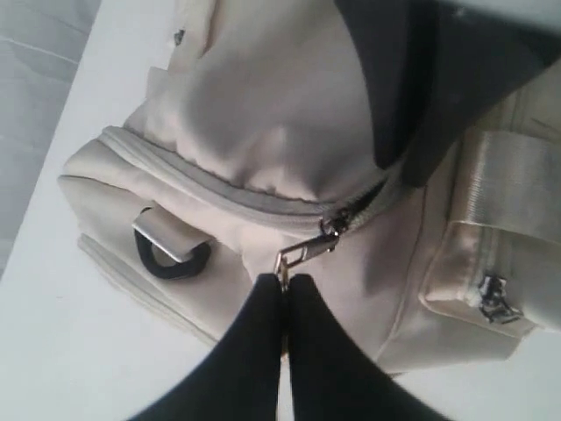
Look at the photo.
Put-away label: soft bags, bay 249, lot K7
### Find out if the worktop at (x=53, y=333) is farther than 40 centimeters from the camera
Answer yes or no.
Yes.

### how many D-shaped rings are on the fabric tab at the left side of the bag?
There is one D-shaped ring on that tab.

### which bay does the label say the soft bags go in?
The label says bay 249.

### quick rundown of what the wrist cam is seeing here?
A crumpled beige-grey fabric bag is lying on a pale, smooth surface. Dark gripper fingers come in from the bottom edge and meet at a metal zip pull on the bag.

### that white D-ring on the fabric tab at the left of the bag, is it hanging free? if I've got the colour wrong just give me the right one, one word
Black

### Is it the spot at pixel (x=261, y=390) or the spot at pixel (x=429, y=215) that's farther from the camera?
The spot at pixel (x=429, y=215) is farther.

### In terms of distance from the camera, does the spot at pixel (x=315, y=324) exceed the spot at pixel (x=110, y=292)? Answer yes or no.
No.

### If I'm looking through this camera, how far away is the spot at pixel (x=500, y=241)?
It's roughly 15.3 centimeters from the lens.

